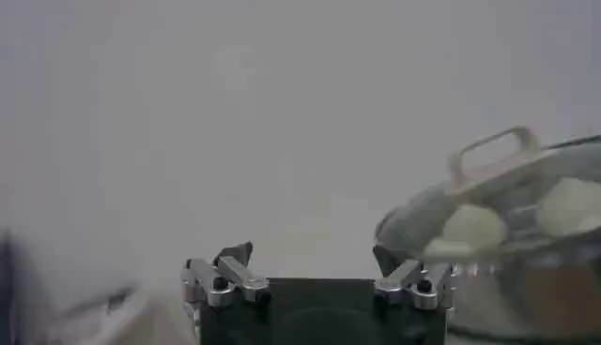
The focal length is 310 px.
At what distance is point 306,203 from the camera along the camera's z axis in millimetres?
576

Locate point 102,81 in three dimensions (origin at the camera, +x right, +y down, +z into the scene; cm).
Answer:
(-37.6, -18.1, 58.2)

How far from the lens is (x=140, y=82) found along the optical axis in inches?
22.78

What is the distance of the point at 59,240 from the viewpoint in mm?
614

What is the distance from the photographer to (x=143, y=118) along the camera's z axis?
58.4 centimetres

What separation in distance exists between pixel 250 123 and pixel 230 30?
0.563ft

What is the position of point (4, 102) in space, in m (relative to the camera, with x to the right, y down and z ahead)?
(-0.572, -0.142, 0.594)

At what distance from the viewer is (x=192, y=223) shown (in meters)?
0.593

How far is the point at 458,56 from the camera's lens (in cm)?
53.8

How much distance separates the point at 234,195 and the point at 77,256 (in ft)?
1.139

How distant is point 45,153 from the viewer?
0.600m

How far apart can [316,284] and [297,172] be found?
1.434 feet

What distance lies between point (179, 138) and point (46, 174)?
28.1cm

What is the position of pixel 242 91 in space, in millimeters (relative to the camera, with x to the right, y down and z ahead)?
(-108, -157, 569)

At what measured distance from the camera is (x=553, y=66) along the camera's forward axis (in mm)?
527

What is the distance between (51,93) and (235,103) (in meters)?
0.359

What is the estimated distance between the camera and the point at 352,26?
54.8cm

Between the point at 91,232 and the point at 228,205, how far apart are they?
0.932ft

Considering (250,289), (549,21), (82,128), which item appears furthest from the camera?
(82,128)

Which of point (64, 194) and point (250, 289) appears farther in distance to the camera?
point (64, 194)

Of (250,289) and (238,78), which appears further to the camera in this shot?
(238,78)

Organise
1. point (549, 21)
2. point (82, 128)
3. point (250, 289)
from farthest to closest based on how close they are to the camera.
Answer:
point (82, 128) > point (549, 21) > point (250, 289)

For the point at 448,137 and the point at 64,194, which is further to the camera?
the point at 64,194
